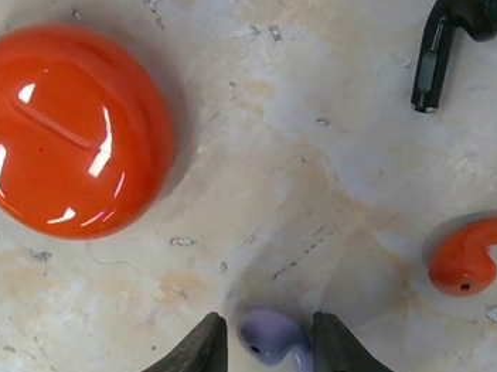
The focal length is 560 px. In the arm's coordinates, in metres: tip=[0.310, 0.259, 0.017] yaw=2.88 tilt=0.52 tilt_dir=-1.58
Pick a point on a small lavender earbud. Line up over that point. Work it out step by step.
Small lavender earbud: pixel (268, 334)
Spot straight below the gripper: (272, 323)
Offset right in the image ≈ -0.001 m
Offset up in the image ≈ -0.003 m
Image right, in the arm's axes = (cos(yaw), sin(yaw)) = (cos(2.88), sin(2.88)) = (-0.966, 0.259)
Image up, in the arm's axes = (-sin(yaw), cos(yaw)) = (-0.259, -0.966)
Move = offset right × image right + offset up × image up = -0.001 × (-0.966, 0.259) + (-0.003) × (-0.259, -0.966) = (0.002, 0.003) m
New position = tip + move = (0.310, 0.259) + (0.002, 0.003) = (0.312, 0.262) m
Distance to move = √(0.002² + 0.003²) = 0.004 m
Already lined up (within 0.02 m)? 0.004 < 0.02, so yes
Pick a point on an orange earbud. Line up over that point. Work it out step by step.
Orange earbud: pixel (463, 268)
Spot straight below the gripper: (272, 323)
Offset right in the image ≈ 0.047 m
Offset up in the image ≈ 0.023 m
Image right, in the arm's axes = (cos(yaw), sin(yaw)) = (cos(2.88), sin(2.88)) = (-0.966, 0.259)
Image up, in the arm's axes = (-sin(yaw), cos(yaw)) = (-0.259, -0.966)
Move = offset right × image right + offset up × image up = 0.047 × (-0.966, 0.259) + 0.023 × (-0.259, -0.966) = (-0.051, -0.010) m
New position = tip + move = (0.310, 0.259) + (-0.051, -0.010) = (0.259, 0.249) m
Distance to move = √((-0.051)² + (-0.010)²) = 0.052 m
Already lined up (within 0.02 m)? 0.052 ≥ 0.02, so no
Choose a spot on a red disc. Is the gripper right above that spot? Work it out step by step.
Red disc: pixel (67, 133)
Spot straight below the gripper: (272, 323)
Offset right in the image ≈ -0.042 m
Offset up in the image ≈ 0.052 m
Image right, in the arm's axes = (cos(yaw), sin(yaw)) = (cos(2.88), sin(2.88)) = (-0.966, 0.259)
Image up, in the arm's axes = (-sin(yaw), cos(yaw)) = (-0.259, -0.966)
Move = offset right × image right + offset up × image up = -0.042 × (-0.966, 0.259) + 0.052 × (-0.259, -0.966) = (0.027, -0.061) m
New position = tip + move = (0.310, 0.259) + (0.027, -0.061) = (0.337, 0.198) m
Distance to move = √(0.027² + (-0.061)²) = 0.067 m
Lined up (within 0.02 m)? 0.067 ≥ 0.02, so no
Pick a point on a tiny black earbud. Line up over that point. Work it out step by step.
Tiny black earbud: pixel (476, 2)
Spot straight below the gripper: (272, 323)
Offset right in the image ≈ 0.042 m
Offset up in the image ≈ 0.080 m
Image right, in the arm's axes = (cos(yaw), sin(yaw)) = (cos(2.88), sin(2.88)) = (-0.966, 0.259)
Image up, in the arm's axes = (-sin(yaw), cos(yaw)) = (-0.259, -0.966)
Move = offset right × image right + offset up × image up = 0.042 × (-0.966, 0.259) + 0.080 × (-0.259, -0.966) = (-0.061, -0.066) m
New position = tip + move = (0.310, 0.259) + (-0.061, -0.066) = (0.249, 0.193) m
Distance to move = √((-0.061)² + (-0.066)²) = 0.090 m
Already lined up (within 0.02 m)? 0.090 ≥ 0.02, so no
